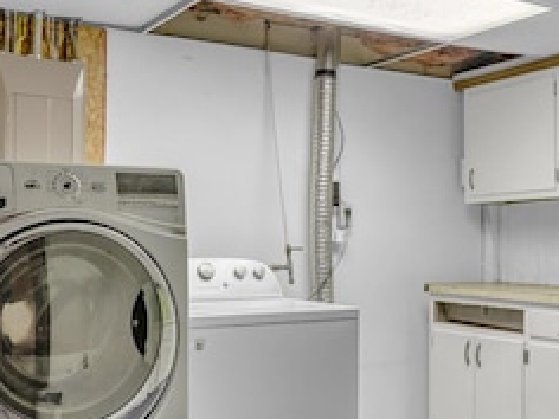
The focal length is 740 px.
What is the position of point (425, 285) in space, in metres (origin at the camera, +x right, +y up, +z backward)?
(0.83, -0.44, -4.18)

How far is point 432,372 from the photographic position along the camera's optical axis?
4001 mm

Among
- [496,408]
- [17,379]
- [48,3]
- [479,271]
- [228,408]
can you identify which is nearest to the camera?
[17,379]

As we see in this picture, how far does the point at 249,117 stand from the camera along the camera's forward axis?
12.1 feet

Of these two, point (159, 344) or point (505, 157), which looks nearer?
point (159, 344)

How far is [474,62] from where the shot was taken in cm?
420

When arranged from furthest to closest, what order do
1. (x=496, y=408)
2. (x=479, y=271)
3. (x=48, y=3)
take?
(x=479, y=271)
(x=496, y=408)
(x=48, y=3)

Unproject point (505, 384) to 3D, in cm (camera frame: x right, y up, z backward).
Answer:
(111, -87, -358)

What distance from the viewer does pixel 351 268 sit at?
13.0 feet

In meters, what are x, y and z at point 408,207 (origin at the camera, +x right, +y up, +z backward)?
(0.73, 0.00, -4.20)

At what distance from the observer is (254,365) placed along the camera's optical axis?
249 centimetres

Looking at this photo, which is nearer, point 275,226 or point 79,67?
point 79,67

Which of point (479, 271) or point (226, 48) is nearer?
point (226, 48)

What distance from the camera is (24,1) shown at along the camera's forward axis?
3.00 m

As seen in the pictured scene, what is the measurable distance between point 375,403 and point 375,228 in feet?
3.18

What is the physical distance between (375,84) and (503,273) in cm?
137

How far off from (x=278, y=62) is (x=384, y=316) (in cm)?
148

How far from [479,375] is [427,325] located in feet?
1.86

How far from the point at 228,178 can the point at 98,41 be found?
0.86 m

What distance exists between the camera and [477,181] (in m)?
4.26

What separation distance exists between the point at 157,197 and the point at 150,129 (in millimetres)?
1361

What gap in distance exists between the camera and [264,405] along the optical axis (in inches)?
98.5

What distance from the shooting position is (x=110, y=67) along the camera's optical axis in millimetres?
3308
